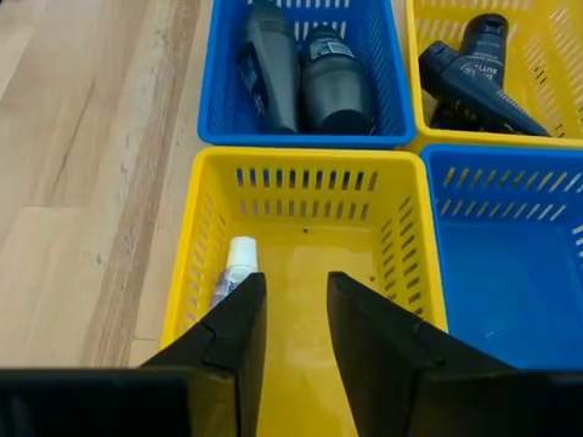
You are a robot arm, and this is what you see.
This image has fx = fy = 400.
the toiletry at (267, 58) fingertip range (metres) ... 0.184
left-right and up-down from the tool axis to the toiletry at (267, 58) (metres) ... 0.004 left and 0.065 up
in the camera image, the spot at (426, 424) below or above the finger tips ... below
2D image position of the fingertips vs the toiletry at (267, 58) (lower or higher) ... lower
